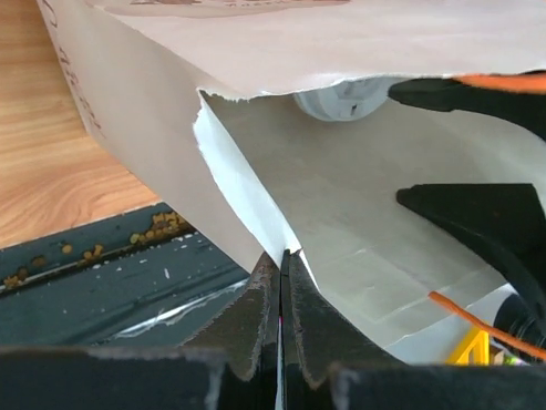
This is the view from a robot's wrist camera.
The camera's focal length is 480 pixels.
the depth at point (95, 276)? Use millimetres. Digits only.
375
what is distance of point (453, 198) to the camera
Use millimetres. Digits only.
263
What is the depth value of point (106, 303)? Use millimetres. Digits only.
385
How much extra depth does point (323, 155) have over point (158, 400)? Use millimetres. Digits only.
285
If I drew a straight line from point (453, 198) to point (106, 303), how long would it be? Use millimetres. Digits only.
276
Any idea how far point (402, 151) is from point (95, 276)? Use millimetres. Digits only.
249
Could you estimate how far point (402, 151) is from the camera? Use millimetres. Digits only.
316
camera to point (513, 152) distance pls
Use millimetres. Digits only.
279
